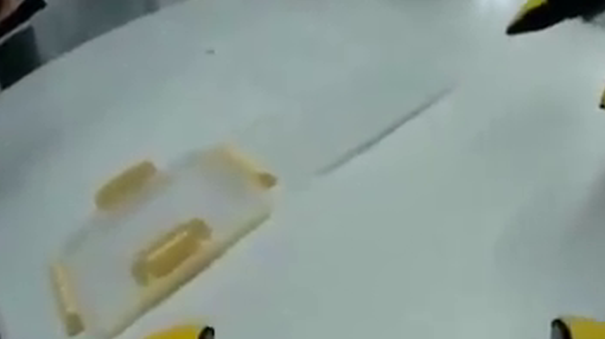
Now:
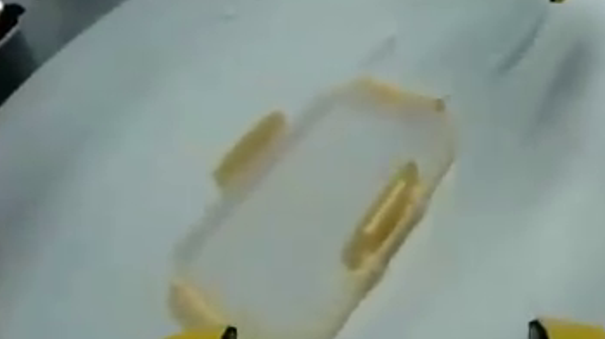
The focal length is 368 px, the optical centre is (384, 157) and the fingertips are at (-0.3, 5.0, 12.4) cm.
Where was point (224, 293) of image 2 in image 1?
[81, 282]
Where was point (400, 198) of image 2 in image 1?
[185, 243]
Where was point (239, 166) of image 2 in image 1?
[118, 195]
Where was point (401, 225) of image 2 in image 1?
[191, 264]
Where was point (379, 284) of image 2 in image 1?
[165, 302]
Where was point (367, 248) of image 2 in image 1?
[153, 272]
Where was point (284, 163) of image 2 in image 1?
[155, 199]
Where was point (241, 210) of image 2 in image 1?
[120, 227]
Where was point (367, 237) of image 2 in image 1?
[152, 264]
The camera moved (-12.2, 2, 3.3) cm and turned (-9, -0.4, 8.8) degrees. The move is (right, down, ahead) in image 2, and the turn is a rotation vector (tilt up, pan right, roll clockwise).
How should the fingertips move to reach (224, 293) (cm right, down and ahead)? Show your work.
Match in image 1: (81, 282)
Lens distortion: too large to triangulate
Depth ~ 17.5 cm
Right of the camera ~ -8.6 cm
Down from the camera ~ 7.3 cm
Offset = (right, down, depth) - fingertips = (-8.6, 7.3, 17.5) - (-0.3, 5.0, 12.4) = (-8.3, 2.3, 5.1) cm
Would closing now pinch that exact spot? no
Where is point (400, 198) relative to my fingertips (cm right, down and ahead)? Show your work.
Match in image 1: (185, 243)
Lens distortion: too large to triangulate
Depth ~ 17.0 cm
Right of the camera = (x - centre x) * depth / focal length = (400 - 384) * 17.0 / 368 = 0.7 cm
Down from the camera = (y - centre y) * depth / focal length = (198 - 157) * 17.0 / 368 = 1.9 cm
Offset = (right, down, depth) - fingertips = (0.7, 1.9, 17.0) - (-0.3, 5.0, 12.4) = (1.0, -3.1, 4.6) cm
Would closing now pinch that exact spot? no
